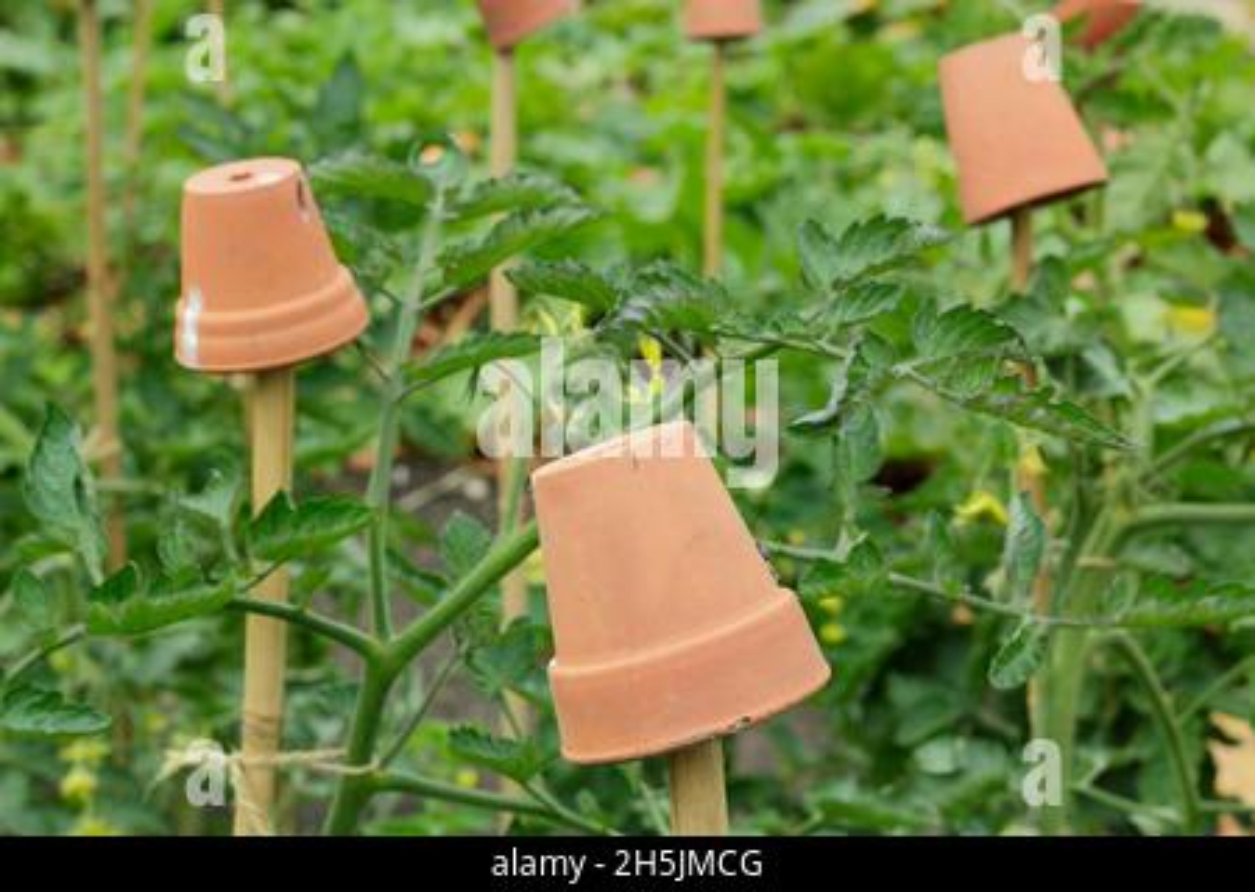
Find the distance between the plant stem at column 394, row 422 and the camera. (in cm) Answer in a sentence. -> Seen from the camera, the plant stem at column 394, row 422 lies at a depth of 116 cm.
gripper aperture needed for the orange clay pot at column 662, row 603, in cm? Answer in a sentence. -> The real-world width of the orange clay pot at column 662, row 603 is close to 9 cm.
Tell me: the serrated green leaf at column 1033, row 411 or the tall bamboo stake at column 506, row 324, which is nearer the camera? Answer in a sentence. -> The serrated green leaf at column 1033, row 411 and the tall bamboo stake at column 506, row 324 differ in depth, and the closer of them is the serrated green leaf.
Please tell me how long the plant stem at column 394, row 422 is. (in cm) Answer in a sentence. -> The object referred to as the plant stem at column 394, row 422 is roughly 15 cm long.
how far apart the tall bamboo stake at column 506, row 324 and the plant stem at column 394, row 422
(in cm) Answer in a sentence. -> Taking depth into account, the tall bamboo stake at column 506, row 324 and the plant stem at column 394, row 422 are 17 cm apart.
